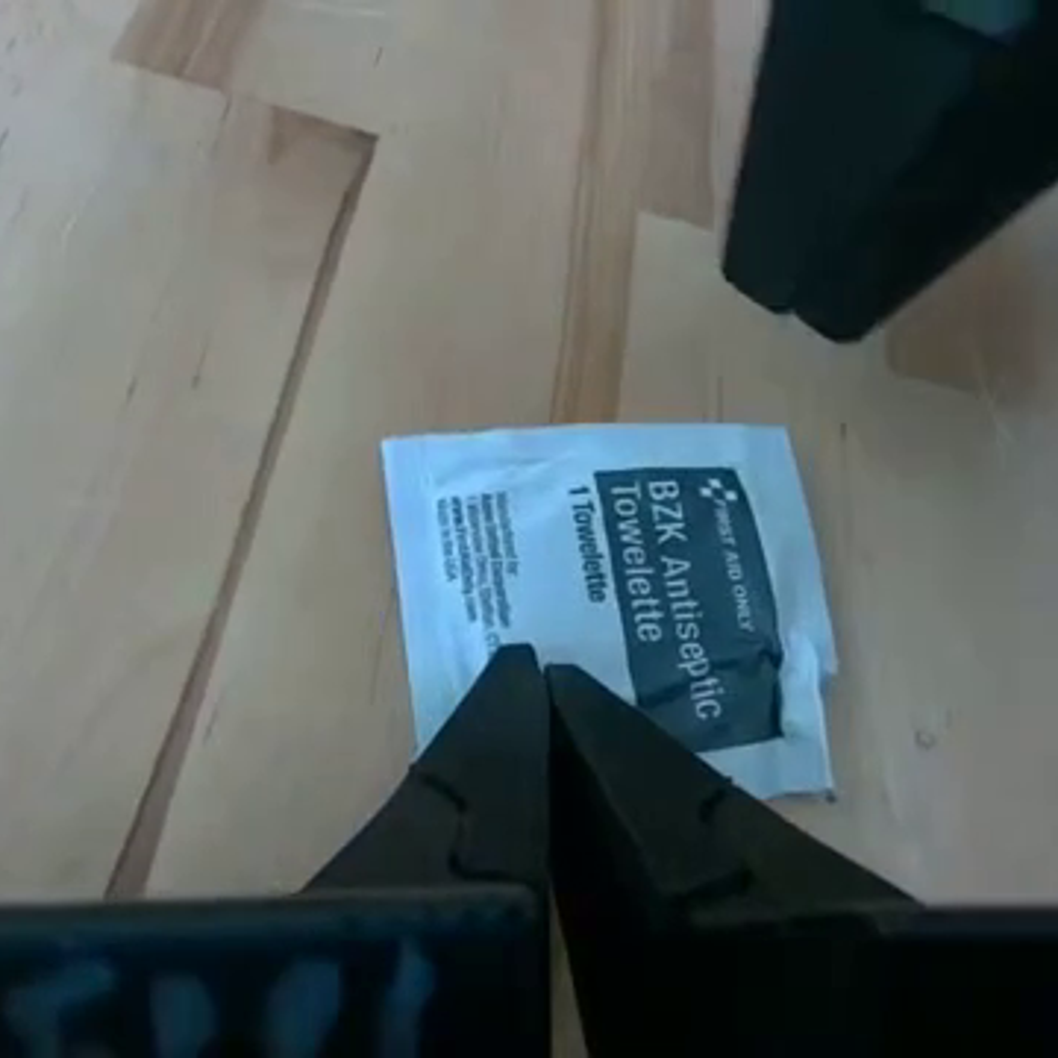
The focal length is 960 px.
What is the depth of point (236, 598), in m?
0.09
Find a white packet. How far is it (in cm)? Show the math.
Location: (603, 542)
Edge pixels: (404, 611), (827, 611)
Size in the image = 827 - 404 = 423 px
True size ≈ 4.8 cm
Distance from the camera = focal length × true size / size in the image = 960 × 4.8 / 423 = 10.9 cm
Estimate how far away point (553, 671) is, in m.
0.10
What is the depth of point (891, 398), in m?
0.12
